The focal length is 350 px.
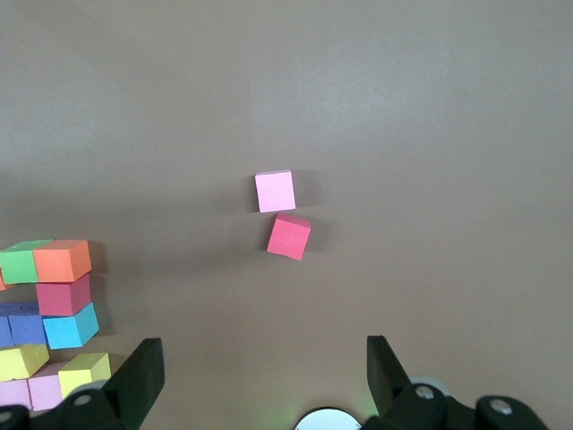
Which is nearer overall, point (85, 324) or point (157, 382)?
point (157, 382)

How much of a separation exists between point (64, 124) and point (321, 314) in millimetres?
582

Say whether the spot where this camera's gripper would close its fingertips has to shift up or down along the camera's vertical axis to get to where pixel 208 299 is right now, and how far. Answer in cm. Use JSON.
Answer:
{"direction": "down", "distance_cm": 10.1}

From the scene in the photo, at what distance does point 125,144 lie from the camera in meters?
0.608

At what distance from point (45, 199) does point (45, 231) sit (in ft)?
0.203

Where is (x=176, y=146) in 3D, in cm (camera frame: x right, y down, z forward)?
(-19.6, -12.3, 60.8)

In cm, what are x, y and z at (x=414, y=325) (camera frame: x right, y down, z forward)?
(24.9, 21.5, 67.9)

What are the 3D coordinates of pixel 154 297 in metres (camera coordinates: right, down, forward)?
(-0.260, 0.158, 0.670)

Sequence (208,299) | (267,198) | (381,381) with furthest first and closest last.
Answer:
(208,299), (267,198), (381,381)

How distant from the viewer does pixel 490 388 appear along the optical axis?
2.324 ft

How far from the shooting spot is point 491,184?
2.030 feet

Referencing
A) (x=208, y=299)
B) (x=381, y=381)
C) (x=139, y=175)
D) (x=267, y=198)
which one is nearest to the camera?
(x=381, y=381)

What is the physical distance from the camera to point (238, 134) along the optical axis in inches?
23.75

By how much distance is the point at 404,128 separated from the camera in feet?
1.966

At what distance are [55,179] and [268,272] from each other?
1.383 feet

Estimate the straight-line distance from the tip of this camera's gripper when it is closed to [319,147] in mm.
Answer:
483

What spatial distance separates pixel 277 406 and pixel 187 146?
1.816 ft

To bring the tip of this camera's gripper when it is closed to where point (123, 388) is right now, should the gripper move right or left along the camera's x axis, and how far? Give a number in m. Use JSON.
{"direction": "left", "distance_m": 0.044}

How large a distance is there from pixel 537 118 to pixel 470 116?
0.384 feet

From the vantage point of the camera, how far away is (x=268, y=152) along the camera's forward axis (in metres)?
0.609

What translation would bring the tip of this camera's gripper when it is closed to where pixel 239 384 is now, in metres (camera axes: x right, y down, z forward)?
(-0.090, 0.287, 0.546)

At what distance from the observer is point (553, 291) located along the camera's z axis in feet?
2.171

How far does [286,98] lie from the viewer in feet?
1.934

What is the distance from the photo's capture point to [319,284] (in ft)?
2.171

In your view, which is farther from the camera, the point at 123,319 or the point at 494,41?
the point at 123,319

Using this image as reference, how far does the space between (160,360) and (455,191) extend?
1.970ft

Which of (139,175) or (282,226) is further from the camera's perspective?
(139,175)
